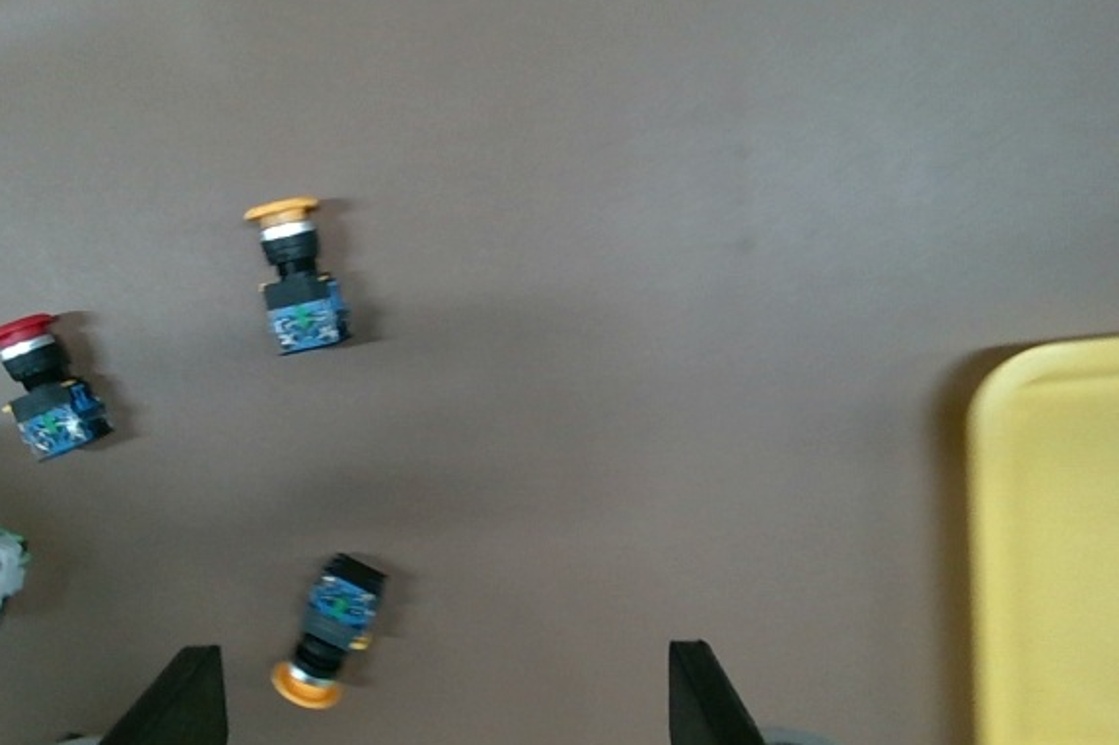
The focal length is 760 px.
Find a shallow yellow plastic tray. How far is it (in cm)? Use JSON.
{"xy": [1043, 438], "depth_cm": 38.8}
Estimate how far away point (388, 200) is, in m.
0.408
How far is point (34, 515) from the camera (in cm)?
46.2
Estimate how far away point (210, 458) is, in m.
0.443
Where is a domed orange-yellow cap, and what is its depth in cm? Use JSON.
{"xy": [312, 697], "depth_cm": 42.6}
